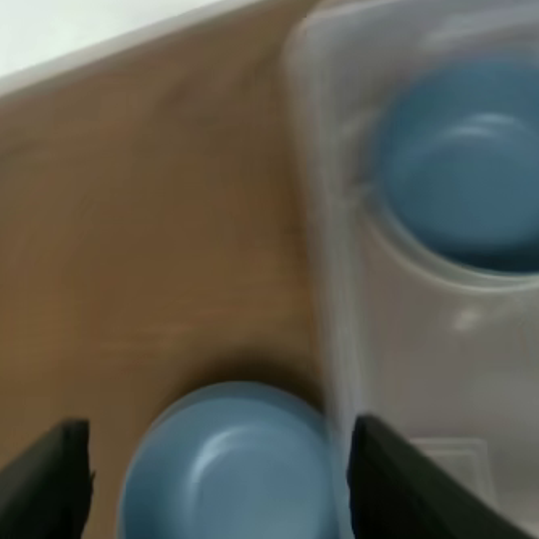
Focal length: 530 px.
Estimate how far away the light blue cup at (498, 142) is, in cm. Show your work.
Actual size ~ 15.0 cm
Opposite edges: (498, 57), (498, 279)
Size in pixels = 279 - 57 = 222 px
Depth = focal length * actual size / size in pixels = 530 * 15.0 / 222 = 35.8 cm
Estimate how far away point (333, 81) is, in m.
0.495
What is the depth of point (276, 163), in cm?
48.7
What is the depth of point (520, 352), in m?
0.375
